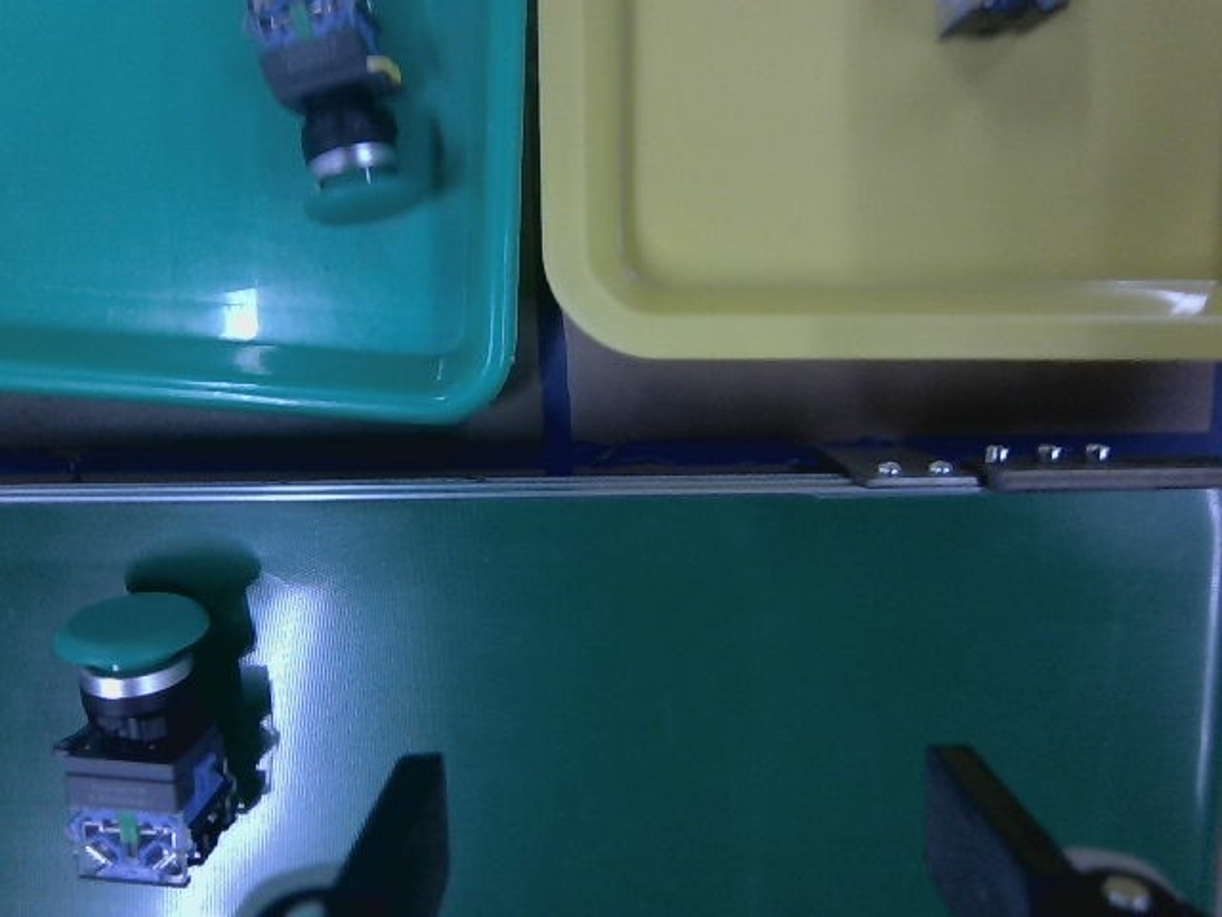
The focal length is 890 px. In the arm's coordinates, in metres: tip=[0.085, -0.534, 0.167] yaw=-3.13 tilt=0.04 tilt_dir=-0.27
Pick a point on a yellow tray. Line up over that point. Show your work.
Yellow tray: at (783, 176)
Spot straight below the gripper: (668, 622)
Offset right in the picture: about 0.043 m
Offset up in the picture: about 0.137 m
Picture right, in the arm's axes = (cos(yaw), sin(yaw)) = (cos(-3.13), sin(-3.13)) = (-1.000, -0.012)
Picture up, in the arm's axes = (-sin(yaw), cos(yaw)) = (0.012, -1.000)
Move = offset right * picture right + offset up * picture up = 0.043 * (-1.000, -0.012) + 0.137 * (0.012, -1.000) = (-0.041, -0.138) m
Target = tip + move = (0.085, -0.534) + (-0.041, -0.138) = (0.044, -0.672) m
Distance to move = sqrt((-0.041)^2 + (-0.138)^2) = 0.144 m
Lined up to begin with (within 0.02 m)? 0.144 >= 0.02, so no
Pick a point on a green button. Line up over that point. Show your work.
Green button: at (138, 631)
Spot straight below the gripper: (668, 622)
Offset right in the picture: about -0.148 m
Offset up in the picture: about 0.004 m
Picture right, in the arm's axes = (cos(yaw), sin(yaw)) = (cos(-3.13), sin(-3.13)) = (-1.000, -0.012)
Picture up, in the arm's axes = (-sin(yaw), cos(yaw)) = (0.012, -1.000)
Move = offset right * picture right + offset up * picture up = -0.148 * (-1.000, -0.012) + 0.004 * (0.012, -1.000) = (0.148, -0.002) m
Target = tip + move = (0.085, -0.534) + (0.148, -0.002) = (0.233, -0.536) m
Distance to move = sqrt(0.148^2 + (-0.002)^2) = 0.148 m
Lined up to begin with (within 0.02 m)? 0.148 >= 0.02, so no
